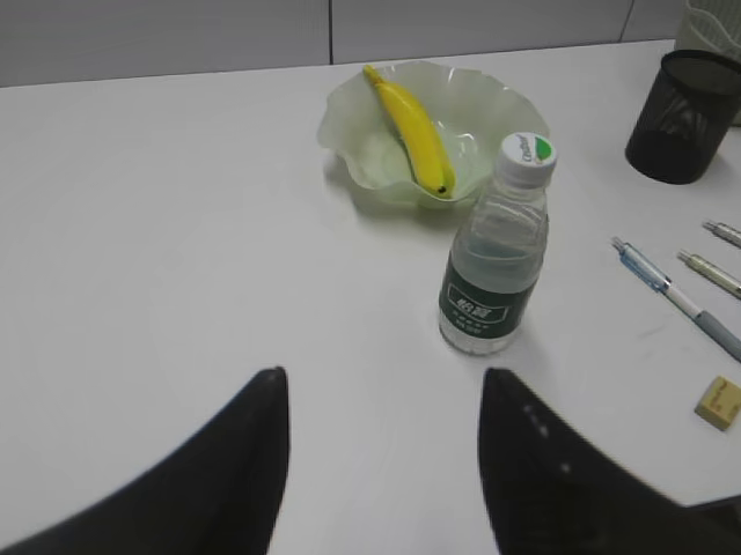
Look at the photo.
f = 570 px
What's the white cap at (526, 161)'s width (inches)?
1.2 in.
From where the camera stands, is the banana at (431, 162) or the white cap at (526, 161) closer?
The white cap.
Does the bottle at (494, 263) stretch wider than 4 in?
No.
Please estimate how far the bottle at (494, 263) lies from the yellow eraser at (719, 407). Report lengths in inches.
7.5 in.
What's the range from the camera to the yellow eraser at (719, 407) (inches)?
15.1 in.
